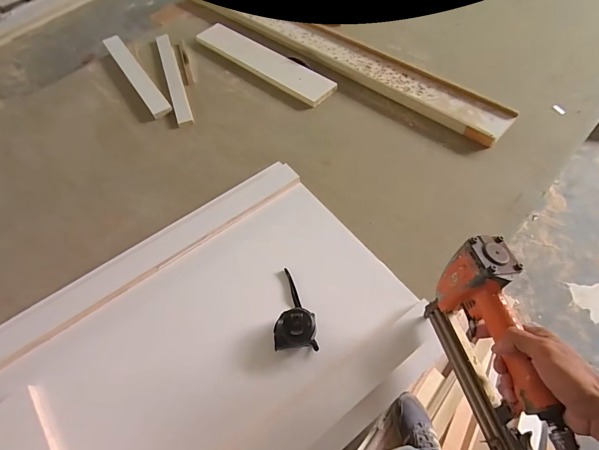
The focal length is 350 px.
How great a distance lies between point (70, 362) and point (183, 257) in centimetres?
24.0

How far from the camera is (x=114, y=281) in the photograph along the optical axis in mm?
622

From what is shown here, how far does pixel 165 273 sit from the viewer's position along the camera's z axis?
64.0cm

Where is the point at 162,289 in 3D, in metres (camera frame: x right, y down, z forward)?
(-0.248, 0.116, 0.634)

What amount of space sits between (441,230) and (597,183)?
1.472 metres

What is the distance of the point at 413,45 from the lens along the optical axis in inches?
38.16

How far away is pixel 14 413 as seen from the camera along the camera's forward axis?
0.507m

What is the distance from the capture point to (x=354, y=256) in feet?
2.089

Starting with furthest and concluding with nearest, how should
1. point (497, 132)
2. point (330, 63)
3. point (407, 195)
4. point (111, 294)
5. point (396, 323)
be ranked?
point (330, 63) → point (497, 132) → point (407, 195) → point (111, 294) → point (396, 323)

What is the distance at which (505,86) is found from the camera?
88.8 cm

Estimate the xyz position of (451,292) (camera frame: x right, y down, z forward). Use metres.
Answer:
(0.204, 0.091, 0.470)

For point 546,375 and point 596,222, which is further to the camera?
point 596,222

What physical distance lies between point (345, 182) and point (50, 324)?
0.596 m

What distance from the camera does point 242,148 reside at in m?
0.832

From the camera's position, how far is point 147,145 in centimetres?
82.9

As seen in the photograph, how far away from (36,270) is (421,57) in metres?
1.055

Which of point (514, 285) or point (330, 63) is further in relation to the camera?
point (514, 285)

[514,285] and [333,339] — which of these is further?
[514,285]

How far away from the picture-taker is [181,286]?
2.093ft

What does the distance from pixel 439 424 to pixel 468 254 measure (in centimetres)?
89.6

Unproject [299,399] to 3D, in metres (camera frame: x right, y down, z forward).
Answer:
(0.000, 0.260, 0.522)

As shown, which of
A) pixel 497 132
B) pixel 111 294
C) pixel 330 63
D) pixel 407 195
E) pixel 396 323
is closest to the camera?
pixel 396 323

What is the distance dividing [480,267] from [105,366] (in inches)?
23.35
